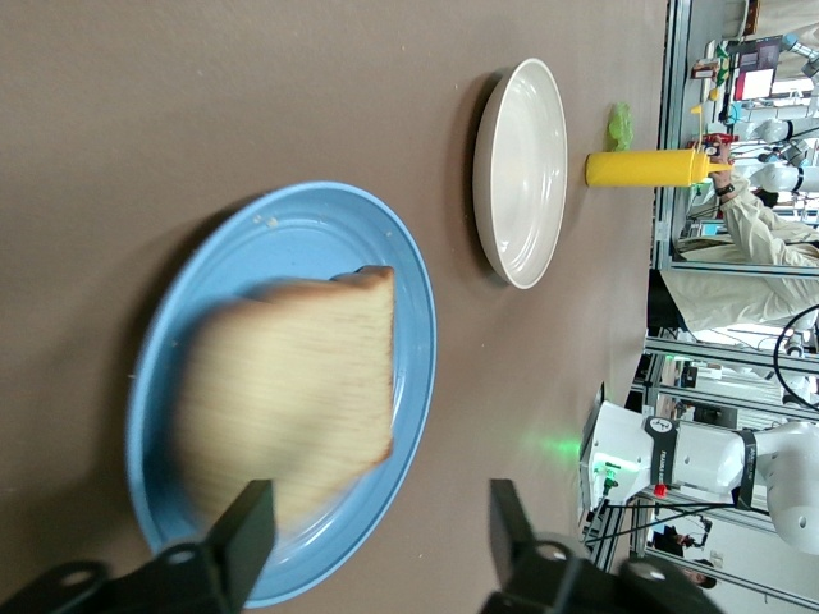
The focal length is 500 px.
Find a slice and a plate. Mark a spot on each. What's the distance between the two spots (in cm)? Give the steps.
Slice: pixel (286, 399), depth ≈ 20.8 cm
Plate: pixel (518, 175), depth ≈ 46.5 cm
Difference across the image ≈ 22.5 cm
Depth difference = 46.5 - 20.8 = 25.7 cm
Total distance = √(difference across the image² + depth difference²) = √(22.5² + 25.7²) = 34.2 cm
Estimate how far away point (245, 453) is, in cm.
19.7
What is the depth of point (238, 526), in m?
0.127
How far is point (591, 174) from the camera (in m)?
0.693
